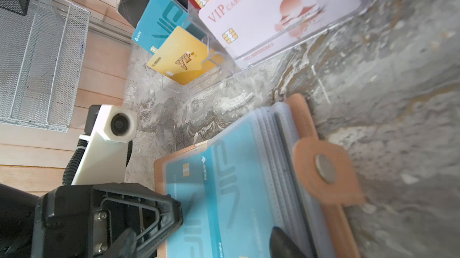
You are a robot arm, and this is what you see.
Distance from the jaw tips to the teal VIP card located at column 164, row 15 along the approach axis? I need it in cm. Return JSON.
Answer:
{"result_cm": 14.5}
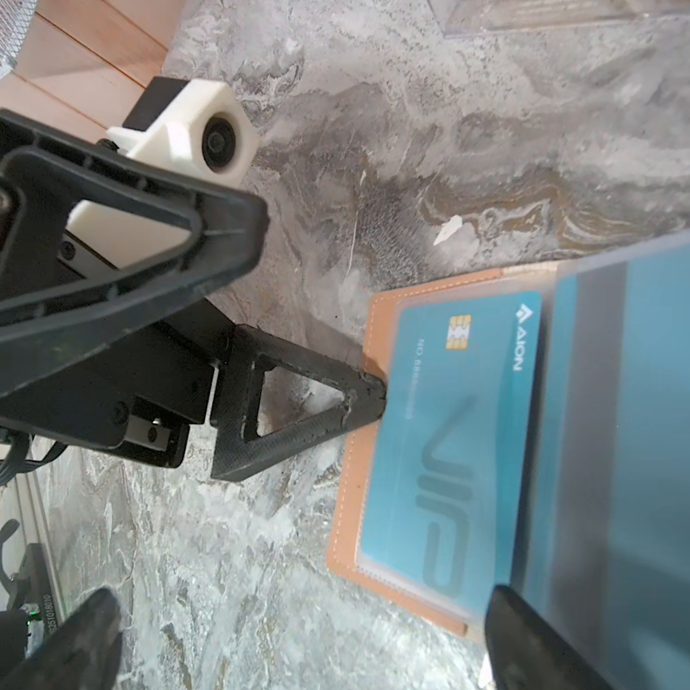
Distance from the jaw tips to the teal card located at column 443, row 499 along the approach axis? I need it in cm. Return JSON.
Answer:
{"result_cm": 4.1}
